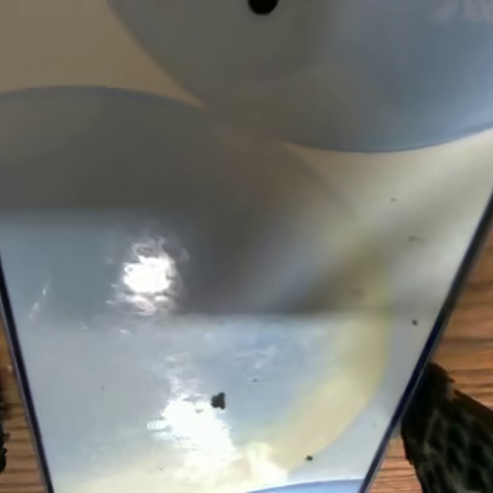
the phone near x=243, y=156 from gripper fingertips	2.3 inches.
